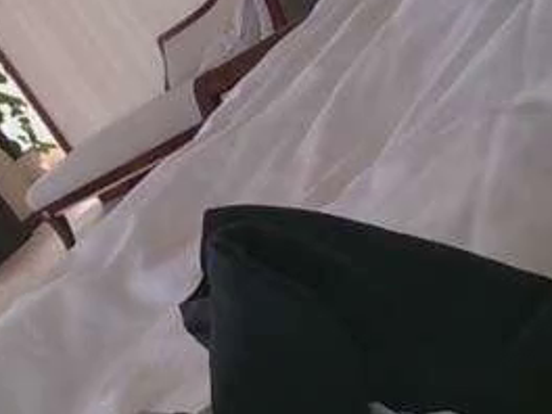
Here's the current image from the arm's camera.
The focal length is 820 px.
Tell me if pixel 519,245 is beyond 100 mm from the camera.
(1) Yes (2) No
1
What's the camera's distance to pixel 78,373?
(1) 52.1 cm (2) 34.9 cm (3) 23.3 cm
1
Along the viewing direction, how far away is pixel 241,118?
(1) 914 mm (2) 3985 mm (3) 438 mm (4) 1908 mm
1
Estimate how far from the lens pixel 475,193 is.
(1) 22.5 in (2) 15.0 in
2
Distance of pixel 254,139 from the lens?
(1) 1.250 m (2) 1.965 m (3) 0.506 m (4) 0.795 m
4
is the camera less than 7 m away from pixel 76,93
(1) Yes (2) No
1
